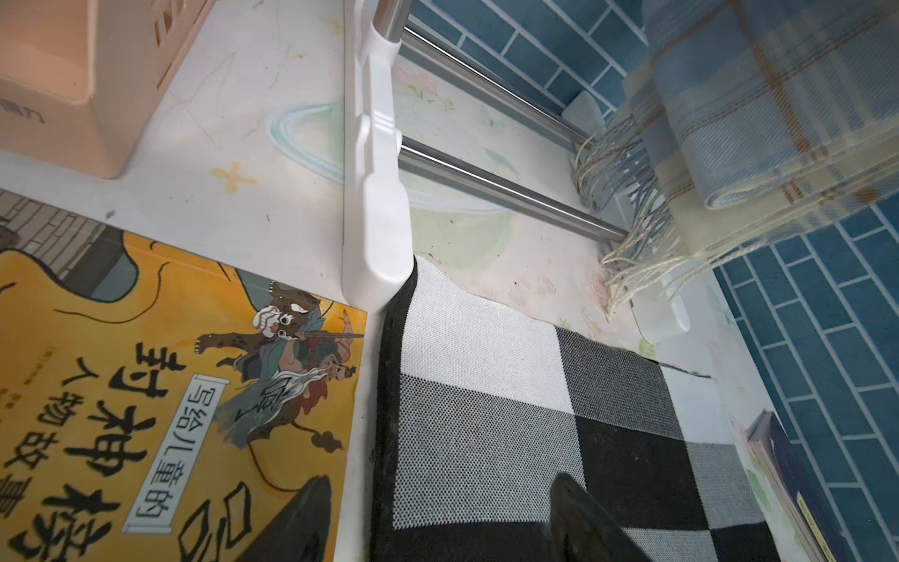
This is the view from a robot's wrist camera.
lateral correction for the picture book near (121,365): 13.3 centimetres left
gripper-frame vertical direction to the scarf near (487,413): down
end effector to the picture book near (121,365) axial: 4.4 centimetres
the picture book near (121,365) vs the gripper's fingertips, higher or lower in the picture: higher
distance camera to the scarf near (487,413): 21.3 centimetres
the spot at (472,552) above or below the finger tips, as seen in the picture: below
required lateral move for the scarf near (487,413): right
